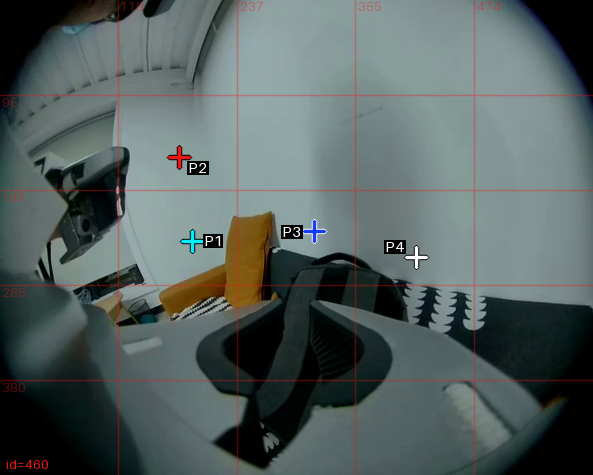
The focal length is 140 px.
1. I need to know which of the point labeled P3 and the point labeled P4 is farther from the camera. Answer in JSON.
{"result": "point labeled P3"}
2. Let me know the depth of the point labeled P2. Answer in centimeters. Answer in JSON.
{"result_cm": 108.8}
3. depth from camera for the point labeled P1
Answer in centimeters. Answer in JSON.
{"result_cm": 128.6}
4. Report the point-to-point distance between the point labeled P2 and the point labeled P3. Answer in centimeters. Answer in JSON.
{"result_cm": 164.4}
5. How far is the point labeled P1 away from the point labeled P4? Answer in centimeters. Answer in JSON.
{"result_cm": 172.3}
